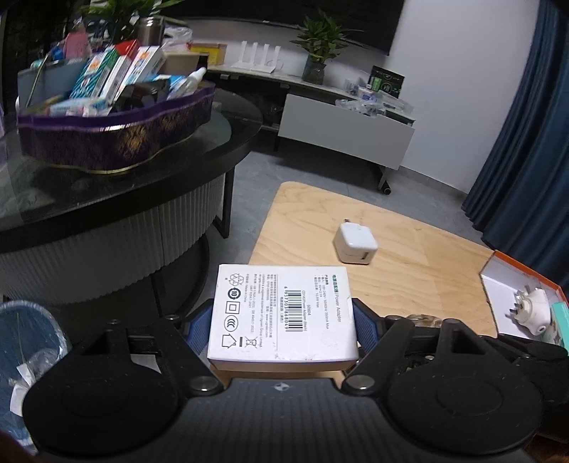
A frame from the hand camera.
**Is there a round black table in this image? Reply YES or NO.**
YES

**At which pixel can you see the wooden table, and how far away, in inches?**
409,256, 12.9 inches

